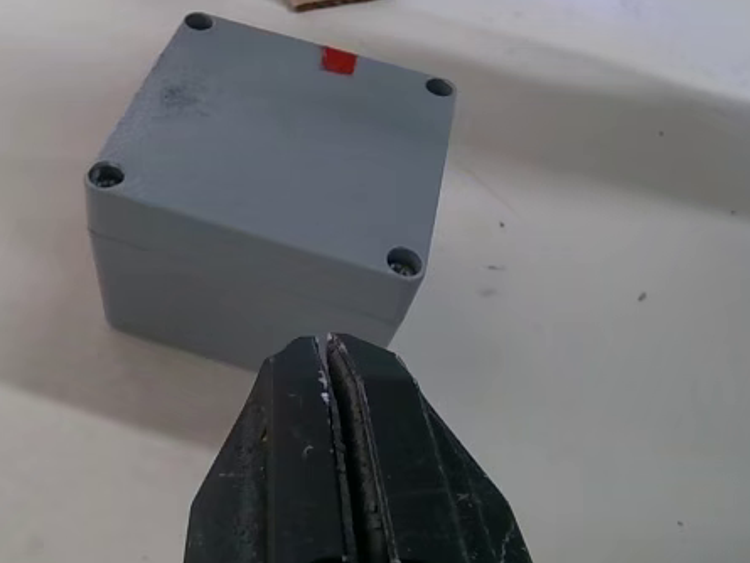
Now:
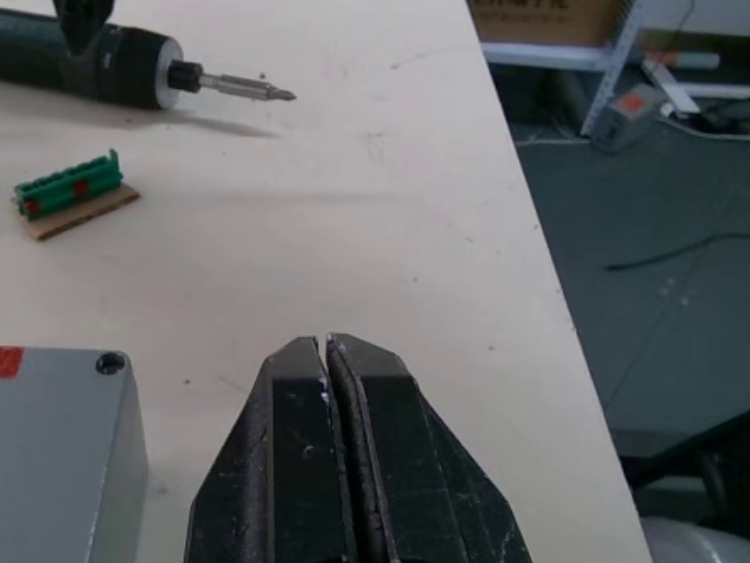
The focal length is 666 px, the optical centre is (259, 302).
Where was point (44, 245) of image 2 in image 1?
[300, 16]
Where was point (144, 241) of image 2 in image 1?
[396, 36]
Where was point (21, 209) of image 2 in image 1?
out of view
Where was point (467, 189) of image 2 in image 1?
[722, 66]
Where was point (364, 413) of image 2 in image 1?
on the gripper
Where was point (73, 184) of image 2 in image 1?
out of view
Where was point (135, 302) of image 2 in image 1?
hidden
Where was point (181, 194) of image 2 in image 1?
[433, 2]
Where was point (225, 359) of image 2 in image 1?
[469, 157]
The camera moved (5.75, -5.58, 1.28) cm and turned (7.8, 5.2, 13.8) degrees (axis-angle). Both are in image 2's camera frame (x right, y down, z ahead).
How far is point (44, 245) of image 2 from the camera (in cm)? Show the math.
In image 1: (300, 16)
Lens distortion: small
With the camera's turn undone = (300, 16) rotated by (-7.8, -5.2, -13.8) degrees = (184, 122)
Disparity in x = 184 - 44 = 140 px
Pixels from centre = 184 - 259 = -75 px
Depth = (focal length × move right - pixels from centre × move ahead) / disparity = (666 × 5.75 - (-75) × 1.28) / 140 = (3829.5 - (-96)) / 140 = 3925.5 / 140 = 28.0 cm
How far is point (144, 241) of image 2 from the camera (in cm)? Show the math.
In image 1: (396, 36)
Lens distortion: small
With the camera's turn undone = (396, 36) rotated by (-7.8, -5.2, -13.8) degrees = (277, 121)
Disparity in x = 277 - 144 = 133 px
Pixels from centre = 277 - 259 = 18 px
Depth = (focal length × move right - pixels from centre × move ahead) / disparity = (666 × 5.75 - 18 × 1.28) / 133 = (3829.5 - 23.04) / 133 = 3806.46 / 133 = 28.6 cm
